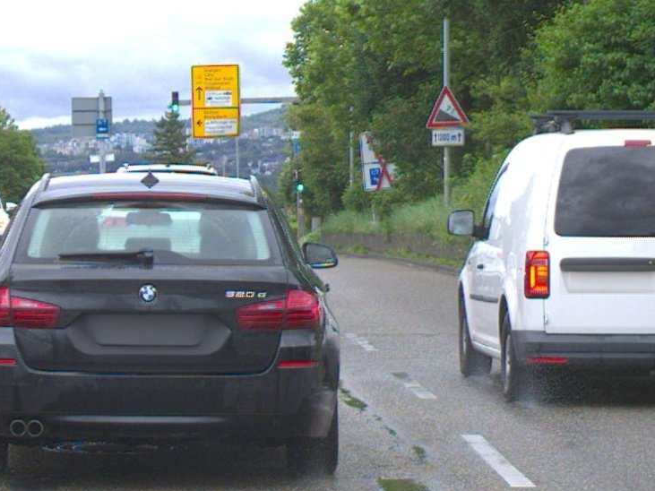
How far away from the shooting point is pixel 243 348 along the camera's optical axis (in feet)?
44.7

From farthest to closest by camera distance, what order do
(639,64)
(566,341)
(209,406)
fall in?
1. (639,64)
2. (566,341)
3. (209,406)

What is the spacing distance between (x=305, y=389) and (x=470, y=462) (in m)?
2.68

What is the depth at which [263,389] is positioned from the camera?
44.4ft

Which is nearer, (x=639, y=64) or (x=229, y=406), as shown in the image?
(x=229, y=406)

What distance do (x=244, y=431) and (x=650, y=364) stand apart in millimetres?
5969

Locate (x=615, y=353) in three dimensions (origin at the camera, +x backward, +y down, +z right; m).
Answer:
(-19.04, 0.66, 1.77)

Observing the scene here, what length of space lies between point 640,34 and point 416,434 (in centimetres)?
2249

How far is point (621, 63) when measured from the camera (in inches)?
1539

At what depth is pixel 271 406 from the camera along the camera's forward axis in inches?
529

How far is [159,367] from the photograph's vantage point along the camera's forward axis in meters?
13.5

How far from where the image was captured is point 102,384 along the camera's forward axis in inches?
531

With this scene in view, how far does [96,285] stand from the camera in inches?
531

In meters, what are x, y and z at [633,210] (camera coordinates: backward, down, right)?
(-19.19, -0.22, 1.91)

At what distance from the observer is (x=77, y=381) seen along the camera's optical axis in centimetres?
1354

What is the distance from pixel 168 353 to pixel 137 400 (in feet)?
1.17

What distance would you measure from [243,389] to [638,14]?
86.0ft

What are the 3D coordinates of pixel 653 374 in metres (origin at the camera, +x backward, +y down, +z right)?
(-19.22, 0.80, 2.03)

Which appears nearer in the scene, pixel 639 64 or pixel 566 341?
pixel 566 341

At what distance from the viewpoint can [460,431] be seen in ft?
58.4

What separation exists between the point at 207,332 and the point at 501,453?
3.16 m

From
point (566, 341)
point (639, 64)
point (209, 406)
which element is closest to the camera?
point (209, 406)
